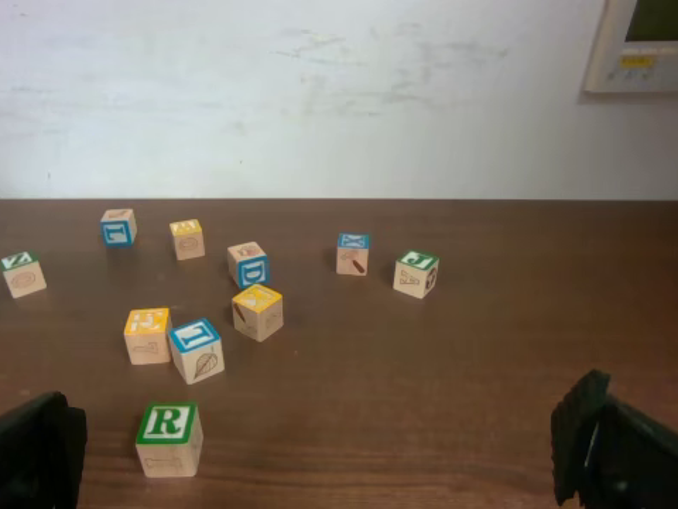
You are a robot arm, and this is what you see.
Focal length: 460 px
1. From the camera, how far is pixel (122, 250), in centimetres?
48.9
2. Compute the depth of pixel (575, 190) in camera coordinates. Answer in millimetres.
653
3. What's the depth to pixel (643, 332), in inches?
15.8
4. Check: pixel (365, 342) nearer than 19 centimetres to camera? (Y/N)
N
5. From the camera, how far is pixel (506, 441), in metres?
0.298
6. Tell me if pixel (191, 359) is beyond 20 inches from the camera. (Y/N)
N
